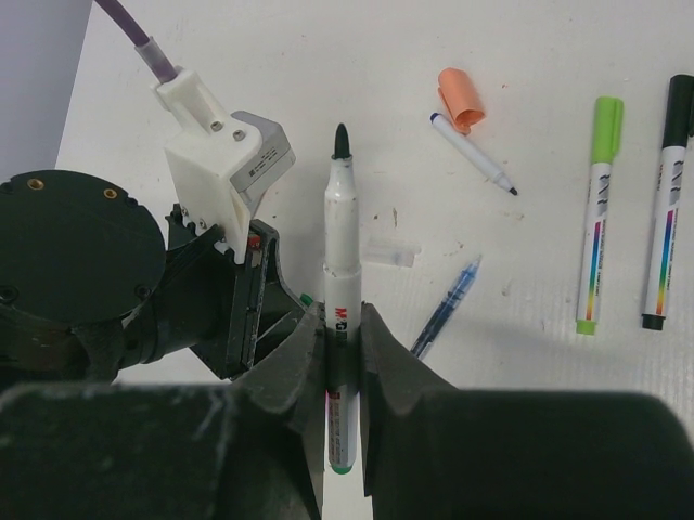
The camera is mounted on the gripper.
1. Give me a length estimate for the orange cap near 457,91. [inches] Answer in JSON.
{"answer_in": 1.7}
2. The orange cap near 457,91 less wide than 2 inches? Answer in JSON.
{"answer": true}
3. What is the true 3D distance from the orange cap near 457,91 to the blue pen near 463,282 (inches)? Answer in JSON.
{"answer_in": 5.1}
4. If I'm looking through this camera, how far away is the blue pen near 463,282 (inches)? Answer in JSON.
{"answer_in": 10.9}
